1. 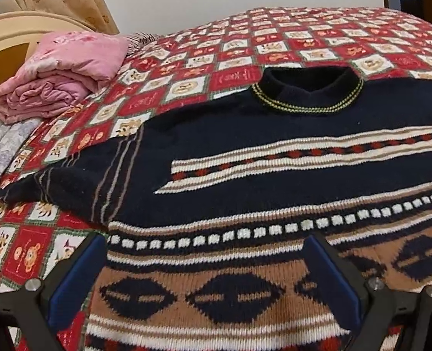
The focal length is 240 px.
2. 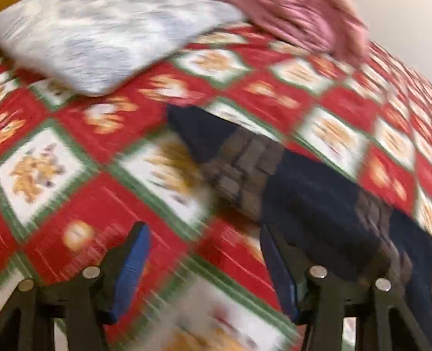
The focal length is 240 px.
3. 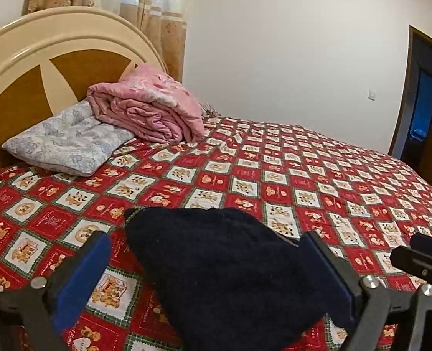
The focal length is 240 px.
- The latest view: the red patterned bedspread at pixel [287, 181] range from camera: 75 cm
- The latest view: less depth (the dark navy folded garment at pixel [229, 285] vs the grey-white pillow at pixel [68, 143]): The dark navy folded garment
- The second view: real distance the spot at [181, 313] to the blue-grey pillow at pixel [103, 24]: 28 cm
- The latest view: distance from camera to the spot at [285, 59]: 206 cm
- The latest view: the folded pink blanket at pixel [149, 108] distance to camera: 87 cm
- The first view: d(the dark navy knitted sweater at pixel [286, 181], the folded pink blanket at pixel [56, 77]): 74 cm
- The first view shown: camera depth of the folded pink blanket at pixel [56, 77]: 57 cm
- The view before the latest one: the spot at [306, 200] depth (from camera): 16 cm
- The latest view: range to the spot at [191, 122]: 93 cm
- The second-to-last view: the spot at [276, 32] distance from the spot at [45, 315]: 51 cm
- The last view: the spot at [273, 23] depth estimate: 192 cm
